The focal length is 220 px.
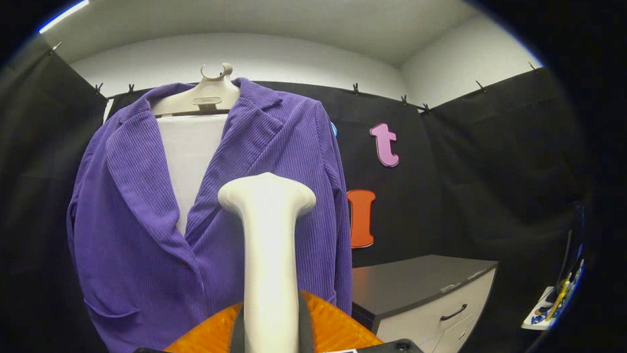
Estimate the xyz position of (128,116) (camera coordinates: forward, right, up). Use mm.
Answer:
(247, -283, 130)

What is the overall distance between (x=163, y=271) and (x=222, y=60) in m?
1.893

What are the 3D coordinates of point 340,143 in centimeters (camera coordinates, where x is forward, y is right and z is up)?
(115.1, 14.3, 20.3)

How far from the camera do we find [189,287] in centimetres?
18.8

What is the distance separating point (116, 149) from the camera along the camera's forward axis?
21.4 centimetres

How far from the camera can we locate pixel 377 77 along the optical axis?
208.1cm

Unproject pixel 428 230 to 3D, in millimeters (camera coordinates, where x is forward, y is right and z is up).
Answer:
(1158, 702, -327)

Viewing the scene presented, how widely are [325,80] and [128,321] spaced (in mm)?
2043

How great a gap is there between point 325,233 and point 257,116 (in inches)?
8.55

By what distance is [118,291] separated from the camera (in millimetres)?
159

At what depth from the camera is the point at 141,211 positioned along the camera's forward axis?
0.641 feet

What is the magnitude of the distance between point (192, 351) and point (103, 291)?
0.858ft

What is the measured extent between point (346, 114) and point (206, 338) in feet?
4.281

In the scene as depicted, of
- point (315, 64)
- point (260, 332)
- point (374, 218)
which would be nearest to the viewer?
point (260, 332)

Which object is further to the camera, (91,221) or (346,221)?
(346,221)

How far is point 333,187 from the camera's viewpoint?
1.036 feet

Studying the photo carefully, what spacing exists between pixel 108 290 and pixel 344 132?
1.208 metres

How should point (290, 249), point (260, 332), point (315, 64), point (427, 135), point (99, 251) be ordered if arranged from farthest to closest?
1. point (315, 64)
2. point (427, 135)
3. point (99, 251)
4. point (290, 249)
5. point (260, 332)

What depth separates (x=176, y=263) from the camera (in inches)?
7.67

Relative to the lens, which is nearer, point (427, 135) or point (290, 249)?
point (290, 249)

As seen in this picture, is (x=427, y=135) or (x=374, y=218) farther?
(x=427, y=135)

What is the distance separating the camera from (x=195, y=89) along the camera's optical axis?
34.2cm

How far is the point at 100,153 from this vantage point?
0.226 m
